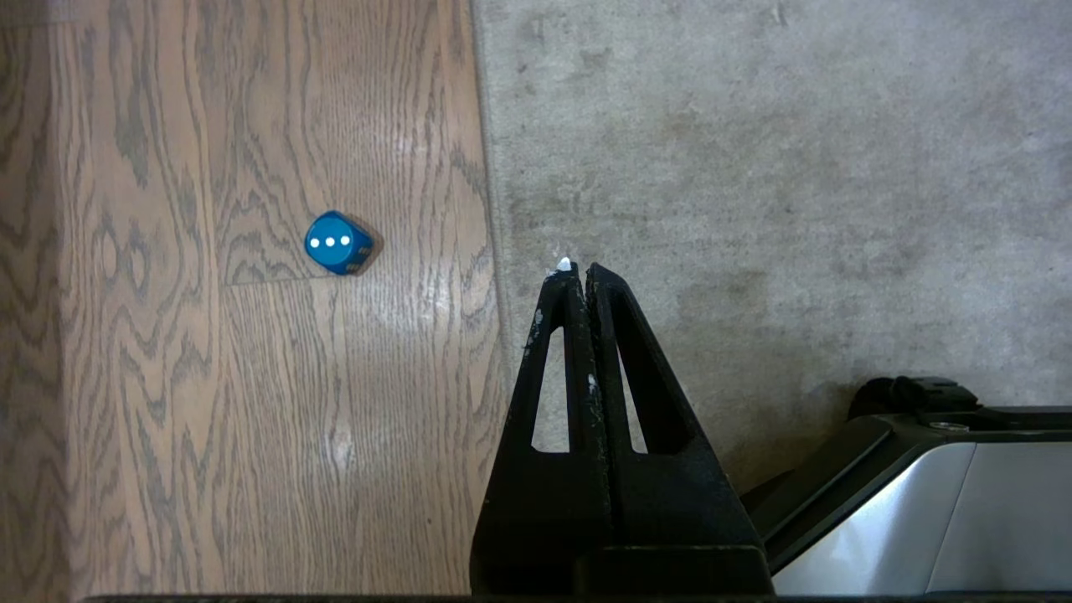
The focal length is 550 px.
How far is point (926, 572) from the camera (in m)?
0.317
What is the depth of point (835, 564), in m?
0.324
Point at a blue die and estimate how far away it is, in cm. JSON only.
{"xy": [337, 241], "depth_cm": 51.7}
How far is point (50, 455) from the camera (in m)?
0.578
